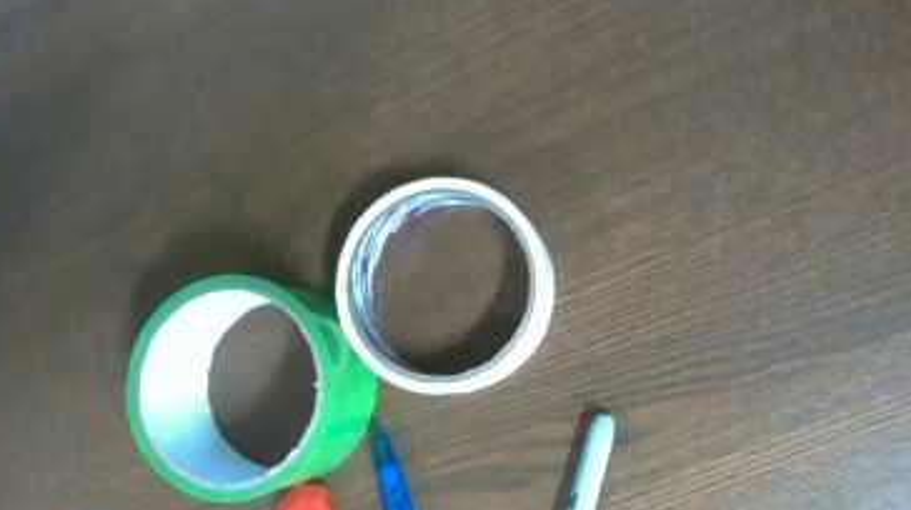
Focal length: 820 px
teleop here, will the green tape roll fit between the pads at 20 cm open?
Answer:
Yes
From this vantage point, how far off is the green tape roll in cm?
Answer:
Around 33.8 cm
